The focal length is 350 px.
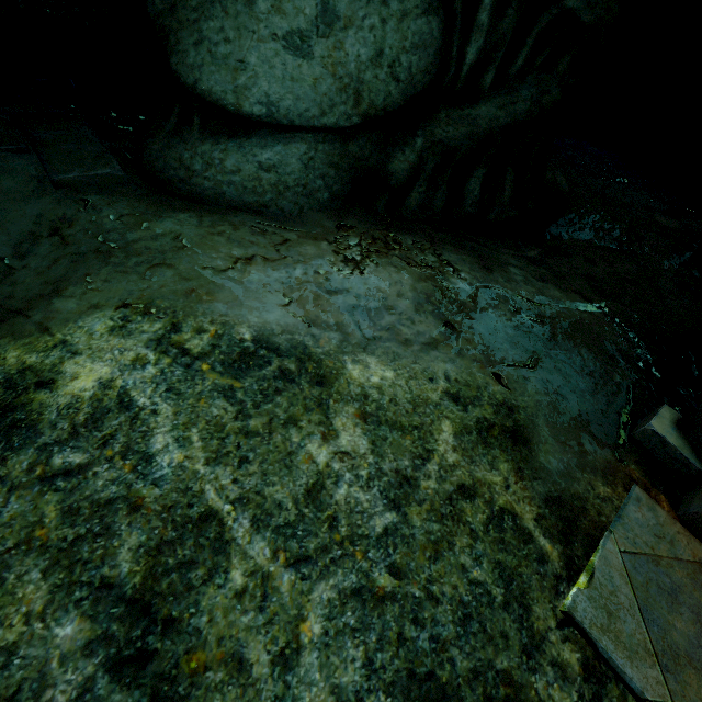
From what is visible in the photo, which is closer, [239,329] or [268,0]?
[239,329]

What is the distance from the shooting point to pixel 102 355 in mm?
2109

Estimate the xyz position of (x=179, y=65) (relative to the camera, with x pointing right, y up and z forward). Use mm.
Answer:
(-1402, 2334, 2867)

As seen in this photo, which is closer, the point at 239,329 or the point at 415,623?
the point at 415,623

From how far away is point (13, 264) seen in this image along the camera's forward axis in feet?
8.83

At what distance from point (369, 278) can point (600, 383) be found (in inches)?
84.1

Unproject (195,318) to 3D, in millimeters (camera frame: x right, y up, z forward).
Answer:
(-1067, 223, 2414)

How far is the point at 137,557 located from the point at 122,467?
43cm

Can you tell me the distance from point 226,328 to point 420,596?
6.35ft

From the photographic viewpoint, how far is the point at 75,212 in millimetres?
2969

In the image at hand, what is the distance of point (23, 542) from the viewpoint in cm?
152

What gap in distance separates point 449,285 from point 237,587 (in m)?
2.74

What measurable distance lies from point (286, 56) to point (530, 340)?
3.09 meters

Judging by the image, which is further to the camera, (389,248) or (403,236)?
(403,236)

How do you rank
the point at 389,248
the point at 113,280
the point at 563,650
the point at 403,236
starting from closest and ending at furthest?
the point at 563,650
the point at 113,280
the point at 389,248
the point at 403,236

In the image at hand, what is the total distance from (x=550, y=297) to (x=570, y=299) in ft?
0.93

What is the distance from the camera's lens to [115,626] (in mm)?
1422

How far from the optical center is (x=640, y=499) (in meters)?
2.31

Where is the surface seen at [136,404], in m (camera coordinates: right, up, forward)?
(-1.20, -0.30, 1.96)

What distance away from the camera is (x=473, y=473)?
2166 millimetres

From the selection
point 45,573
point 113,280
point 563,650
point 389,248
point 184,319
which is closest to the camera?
point 45,573

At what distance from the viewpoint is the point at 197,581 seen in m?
1.56

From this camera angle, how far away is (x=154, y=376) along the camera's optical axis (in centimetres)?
209
